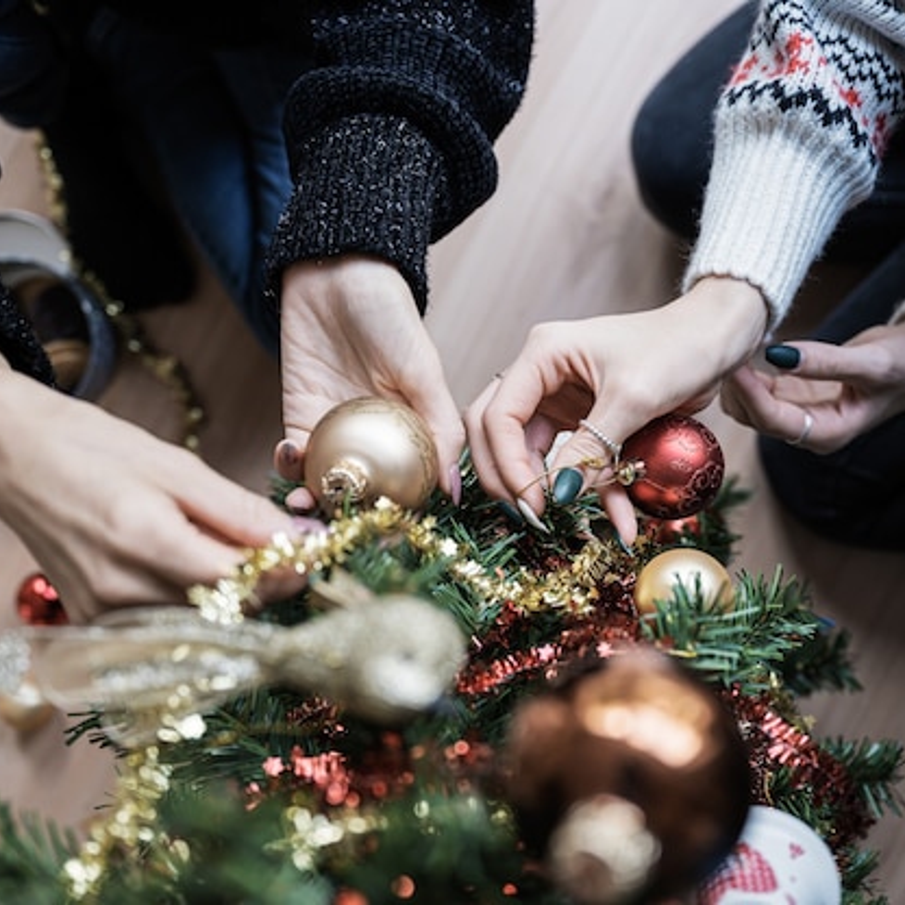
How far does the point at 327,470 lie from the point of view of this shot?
Around 74.8cm.

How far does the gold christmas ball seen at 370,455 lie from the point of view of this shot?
Around 74.5cm.

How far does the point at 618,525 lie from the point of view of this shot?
Around 84.4cm.

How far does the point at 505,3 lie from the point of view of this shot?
Around 96.1cm.

